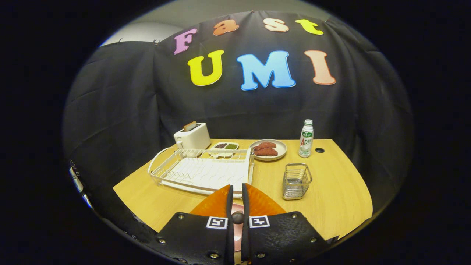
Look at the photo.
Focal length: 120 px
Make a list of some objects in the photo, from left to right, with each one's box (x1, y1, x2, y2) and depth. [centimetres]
white dish rack: [148, 149, 255, 198]; 47.6 cm
white toaster: [174, 123, 211, 149]; 63.8 cm
yellow letter: [188, 50, 224, 86]; 73.1 cm
blue letter: [237, 51, 295, 90]; 57.2 cm
round white plate: [248, 139, 287, 161]; 60.0 cm
brown sweet potato: [254, 142, 276, 151]; 63.5 cm
brown sweet potato: [254, 148, 278, 156]; 56.1 cm
metal wire basket: [283, 163, 312, 200]; 34.9 cm
white plastic bottle: [298, 119, 314, 158]; 46.1 cm
orange letter: [304, 50, 336, 85]; 51.1 cm

